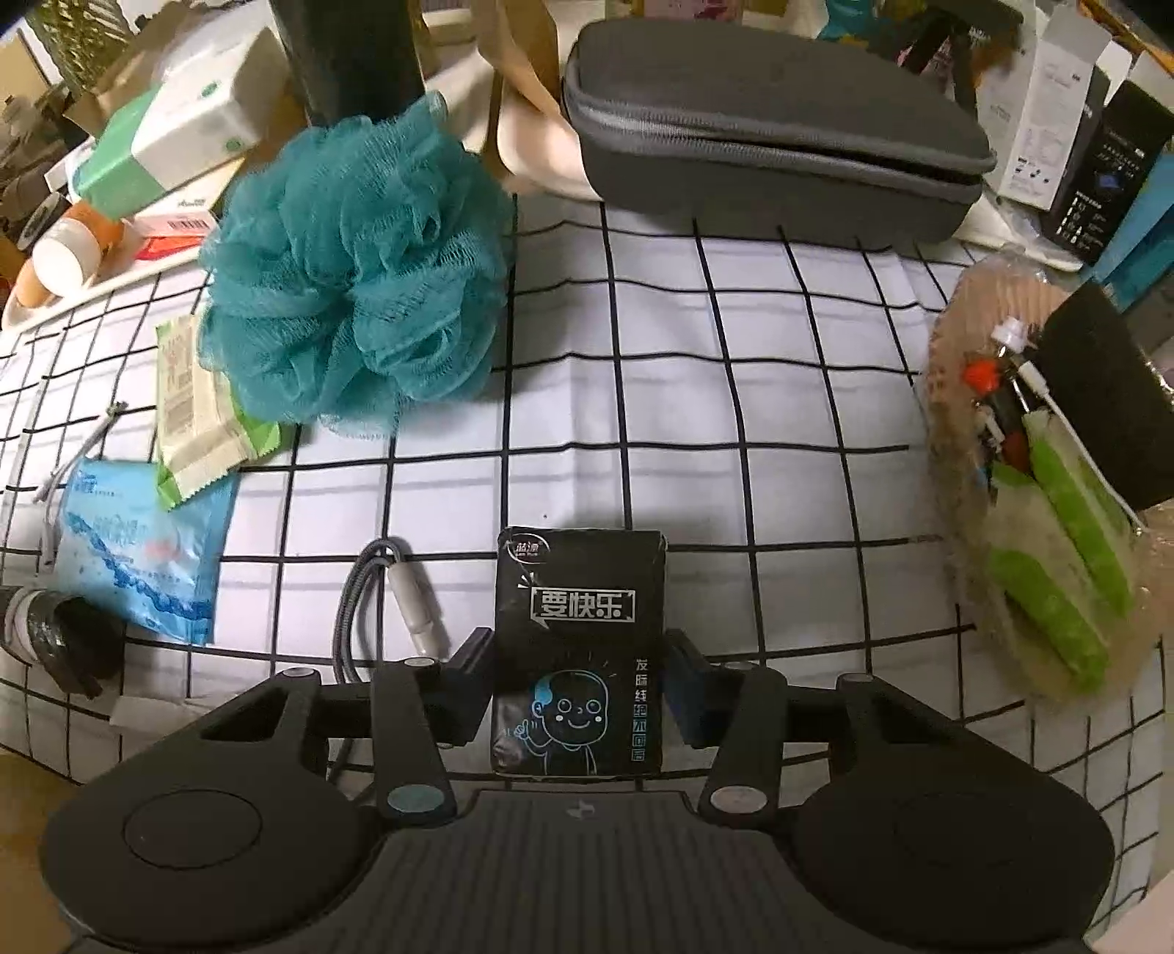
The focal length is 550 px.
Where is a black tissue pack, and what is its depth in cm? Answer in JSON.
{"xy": [580, 638], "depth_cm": 12.5}
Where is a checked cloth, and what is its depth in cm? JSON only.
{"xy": [734, 411], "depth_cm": 21.2}
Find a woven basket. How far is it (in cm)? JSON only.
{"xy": [962, 411], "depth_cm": 19.9}
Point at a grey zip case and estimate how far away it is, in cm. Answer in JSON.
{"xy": [770, 123], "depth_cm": 16.7}
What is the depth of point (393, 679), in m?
0.086
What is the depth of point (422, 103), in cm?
15.5
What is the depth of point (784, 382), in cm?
21.7
